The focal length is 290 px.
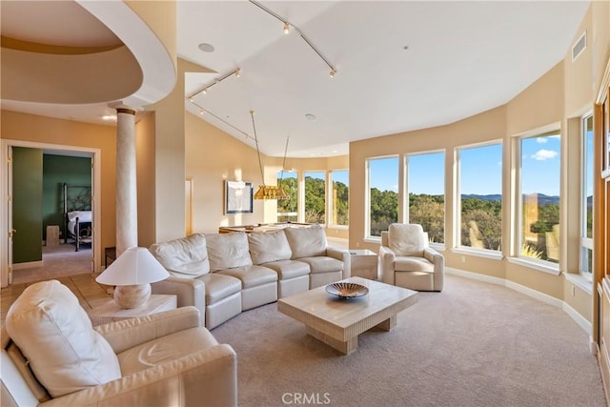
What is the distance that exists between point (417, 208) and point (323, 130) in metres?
2.70

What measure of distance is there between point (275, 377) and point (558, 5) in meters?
4.45

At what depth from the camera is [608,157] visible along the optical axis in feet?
7.77

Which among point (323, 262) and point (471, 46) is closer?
point (471, 46)

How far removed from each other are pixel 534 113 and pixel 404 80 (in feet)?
6.26

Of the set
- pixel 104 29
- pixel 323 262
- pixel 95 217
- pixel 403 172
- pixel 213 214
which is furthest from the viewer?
pixel 213 214

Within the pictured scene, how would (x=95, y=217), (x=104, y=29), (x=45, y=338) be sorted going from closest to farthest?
(x=45, y=338) < (x=104, y=29) < (x=95, y=217)

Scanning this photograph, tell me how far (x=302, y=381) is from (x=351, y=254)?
9.97 ft

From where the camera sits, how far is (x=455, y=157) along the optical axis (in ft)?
18.6

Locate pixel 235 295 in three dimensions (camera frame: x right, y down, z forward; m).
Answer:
(-0.82, 1.09, 3.50)

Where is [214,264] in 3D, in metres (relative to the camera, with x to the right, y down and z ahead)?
(-1.19, 0.81, 3.89)

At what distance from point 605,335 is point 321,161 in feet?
27.4

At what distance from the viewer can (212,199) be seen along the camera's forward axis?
25.6ft

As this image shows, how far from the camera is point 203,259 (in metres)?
3.73

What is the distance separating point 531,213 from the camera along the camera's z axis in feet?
15.0

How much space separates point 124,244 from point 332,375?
309 centimetres

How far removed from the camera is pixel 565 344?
2.89 meters

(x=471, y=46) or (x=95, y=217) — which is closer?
(x=471, y=46)

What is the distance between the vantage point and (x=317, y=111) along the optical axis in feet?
19.3

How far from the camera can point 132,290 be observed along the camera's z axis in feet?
8.54

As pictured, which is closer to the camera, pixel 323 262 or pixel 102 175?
pixel 323 262

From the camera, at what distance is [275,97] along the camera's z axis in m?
5.66

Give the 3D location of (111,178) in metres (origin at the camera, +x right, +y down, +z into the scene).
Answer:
(-3.70, -0.48, 5.65)
